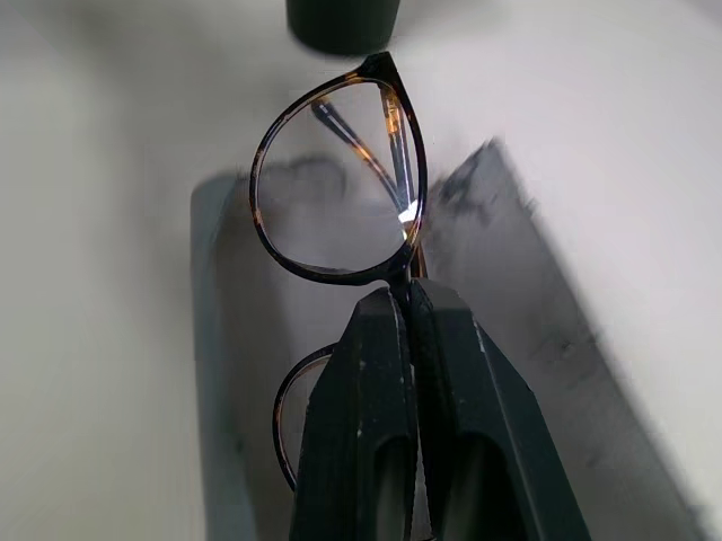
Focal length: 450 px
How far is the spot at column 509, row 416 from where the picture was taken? roughly 0.062 m
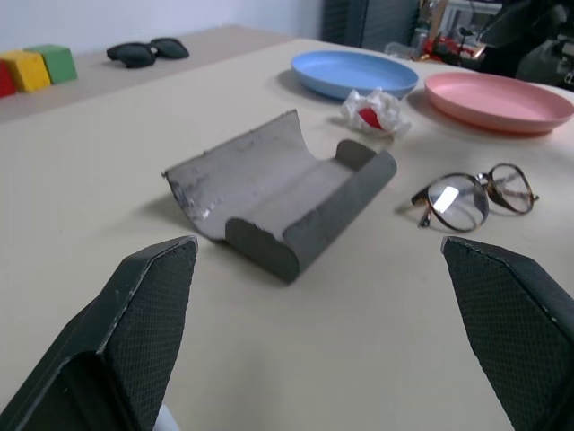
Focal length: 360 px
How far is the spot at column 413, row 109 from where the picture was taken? roughly 0.482 m
